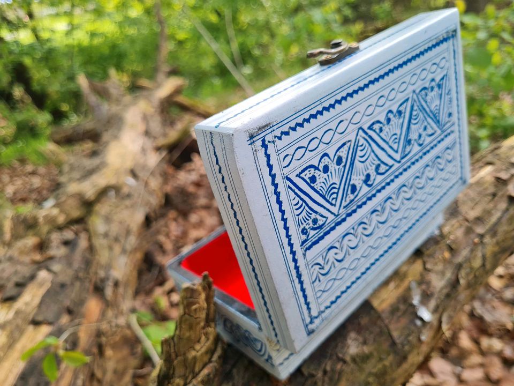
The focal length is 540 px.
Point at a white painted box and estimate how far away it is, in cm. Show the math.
Location: (333, 185)
Edges: (228, 338), (453, 8)
Apparent span = sqrt((453 - 228)^2 + (338 - 8)^2) = 399 px
True span ≈ 16.9 cm
Depth = focal length * true span / apparent span = 540 * 16.9 / 399 = 22.9 cm
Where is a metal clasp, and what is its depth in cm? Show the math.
Location: (333, 52)
Edges: (308, 57), (358, 45)
Apparent span = sqrt((358 - 308)^2 + (57 - 45)^2) = 51 px
True span ≈ 2.3 cm
Depth = focal length * true span / apparent span = 540 * 2.3 / 51 = 24.4 cm
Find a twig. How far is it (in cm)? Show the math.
Location: (220, 54)
Edges: (184, 7), (251, 95)
Apparent span = sqrt((251 - 184)^2 + (95 - 7)^2) = 111 px
True span ≈ 14.1 cm
Depth = focal length * true span / apparent span = 540 * 14.1 / 111 = 68.6 cm
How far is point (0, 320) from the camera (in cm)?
28.8
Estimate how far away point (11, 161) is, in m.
0.739
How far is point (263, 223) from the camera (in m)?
0.201
